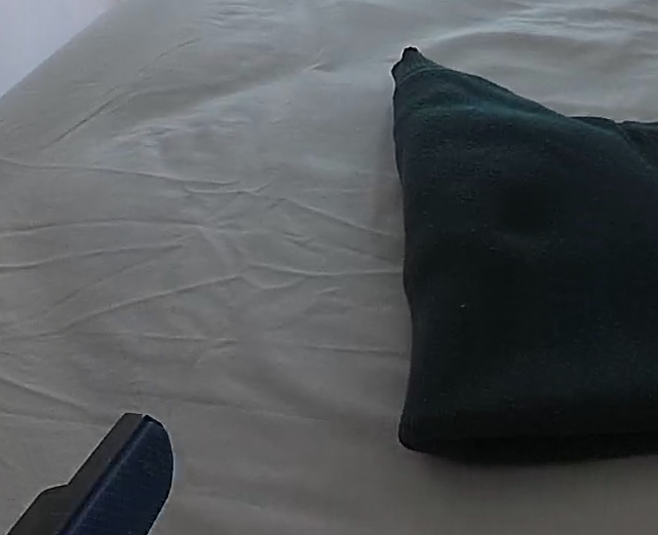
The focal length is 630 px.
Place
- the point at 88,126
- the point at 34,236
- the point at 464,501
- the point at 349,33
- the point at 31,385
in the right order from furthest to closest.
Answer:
the point at 349,33 > the point at 88,126 > the point at 34,236 > the point at 31,385 > the point at 464,501

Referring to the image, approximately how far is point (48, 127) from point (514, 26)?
1.621ft

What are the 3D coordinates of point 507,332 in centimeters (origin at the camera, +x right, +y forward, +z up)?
(8.4, 29.1, -3.1)

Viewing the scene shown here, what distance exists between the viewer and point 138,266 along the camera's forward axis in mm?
377

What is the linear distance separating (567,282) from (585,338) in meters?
0.036

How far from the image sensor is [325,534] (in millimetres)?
249

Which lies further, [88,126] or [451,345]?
[88,126]

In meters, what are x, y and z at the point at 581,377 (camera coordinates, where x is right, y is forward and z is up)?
(0.114, 0.269, -0.052)

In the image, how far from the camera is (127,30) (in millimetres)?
670

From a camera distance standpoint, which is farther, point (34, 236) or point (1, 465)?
point (34, 236)

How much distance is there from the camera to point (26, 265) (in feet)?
1.264

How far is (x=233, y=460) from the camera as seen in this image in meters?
0.278

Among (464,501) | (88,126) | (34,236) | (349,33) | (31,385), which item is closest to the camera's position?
(464,501)

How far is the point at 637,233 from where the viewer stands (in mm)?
339

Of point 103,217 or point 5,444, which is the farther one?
point 103,217

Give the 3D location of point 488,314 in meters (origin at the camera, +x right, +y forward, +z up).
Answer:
(0.076, 0.297, -0.023)

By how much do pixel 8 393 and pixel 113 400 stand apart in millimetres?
67

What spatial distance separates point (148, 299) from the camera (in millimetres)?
355

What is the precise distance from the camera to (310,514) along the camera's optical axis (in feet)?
0.841

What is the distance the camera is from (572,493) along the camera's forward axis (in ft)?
0.815

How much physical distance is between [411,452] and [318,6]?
569mm

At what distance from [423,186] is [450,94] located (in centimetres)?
10.0

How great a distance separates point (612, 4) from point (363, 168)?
50.4 centimetres
